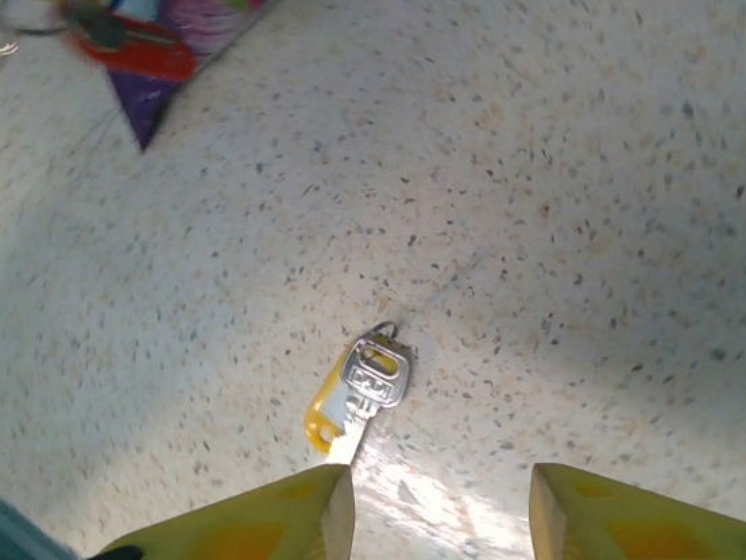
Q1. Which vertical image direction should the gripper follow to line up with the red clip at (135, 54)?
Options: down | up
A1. up

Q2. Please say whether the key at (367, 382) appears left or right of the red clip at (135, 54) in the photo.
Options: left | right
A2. right

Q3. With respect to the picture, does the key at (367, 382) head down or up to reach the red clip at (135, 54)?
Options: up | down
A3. up

